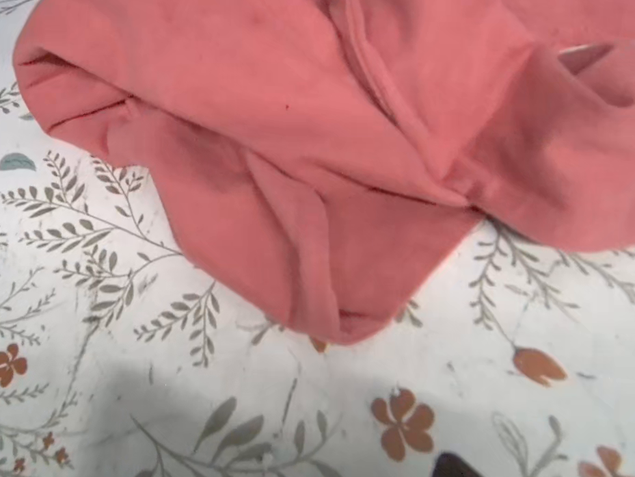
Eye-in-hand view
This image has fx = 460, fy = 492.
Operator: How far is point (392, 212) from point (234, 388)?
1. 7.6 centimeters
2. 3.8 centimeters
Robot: 1
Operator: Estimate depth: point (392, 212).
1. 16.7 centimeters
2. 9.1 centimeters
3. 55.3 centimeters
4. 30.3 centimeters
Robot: 1
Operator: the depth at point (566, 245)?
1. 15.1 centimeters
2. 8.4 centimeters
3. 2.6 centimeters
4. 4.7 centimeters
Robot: 1
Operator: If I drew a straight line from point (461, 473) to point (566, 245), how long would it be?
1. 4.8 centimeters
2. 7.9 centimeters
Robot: 2
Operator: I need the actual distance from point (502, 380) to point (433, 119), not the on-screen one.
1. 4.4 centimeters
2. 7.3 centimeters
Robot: 2
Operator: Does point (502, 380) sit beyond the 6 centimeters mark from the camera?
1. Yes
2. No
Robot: 1
